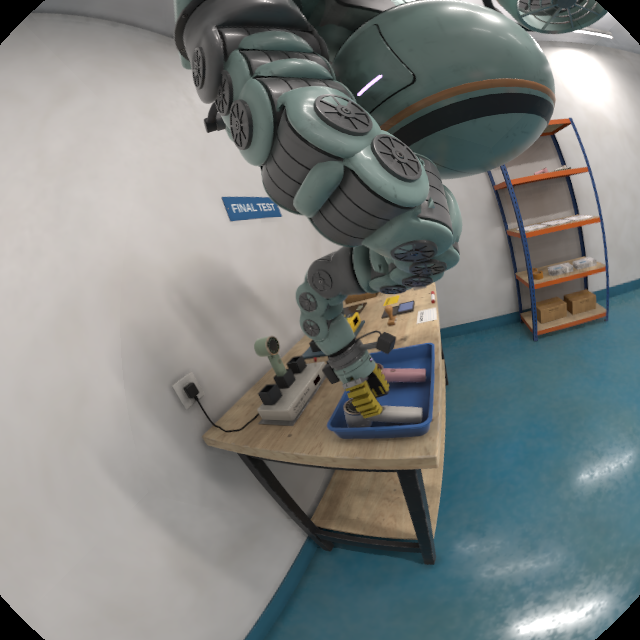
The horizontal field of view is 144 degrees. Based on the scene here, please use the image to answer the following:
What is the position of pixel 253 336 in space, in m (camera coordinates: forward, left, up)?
(0.966, 0.259, -0.064)

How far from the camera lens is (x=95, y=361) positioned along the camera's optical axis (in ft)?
1.457

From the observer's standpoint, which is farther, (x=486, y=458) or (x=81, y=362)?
(x=486, y=458)

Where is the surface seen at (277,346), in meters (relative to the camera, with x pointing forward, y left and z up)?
(0.699, 0.118, -0.074)

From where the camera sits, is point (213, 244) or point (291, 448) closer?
point (291, 448)

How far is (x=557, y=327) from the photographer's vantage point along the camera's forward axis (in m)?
1.532

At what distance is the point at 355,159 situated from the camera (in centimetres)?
13.3

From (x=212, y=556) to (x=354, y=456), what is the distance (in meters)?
0.665

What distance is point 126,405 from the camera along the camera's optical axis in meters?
0.491

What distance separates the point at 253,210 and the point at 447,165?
3.421ft

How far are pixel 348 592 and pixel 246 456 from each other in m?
0.827

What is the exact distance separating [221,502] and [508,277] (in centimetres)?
272.9

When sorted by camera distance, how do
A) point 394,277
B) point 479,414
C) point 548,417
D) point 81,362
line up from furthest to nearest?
point 479,414, point 548,417, point 81,362, point 394,277

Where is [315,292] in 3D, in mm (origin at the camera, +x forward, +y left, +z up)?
(377, 7, 41)

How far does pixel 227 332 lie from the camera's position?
2.809ft

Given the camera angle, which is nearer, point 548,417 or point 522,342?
point 548,417

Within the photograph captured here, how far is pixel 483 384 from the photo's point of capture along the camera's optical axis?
5.192 ft

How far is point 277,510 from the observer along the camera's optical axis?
82.0 centimetres

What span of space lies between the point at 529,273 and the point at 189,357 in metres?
2.273

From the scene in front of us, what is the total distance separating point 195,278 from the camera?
2.541ft

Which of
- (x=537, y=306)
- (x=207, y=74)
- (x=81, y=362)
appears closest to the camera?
(x=207, y=74)

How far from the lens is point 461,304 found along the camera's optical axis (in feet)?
7.491

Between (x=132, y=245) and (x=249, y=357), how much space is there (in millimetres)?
571
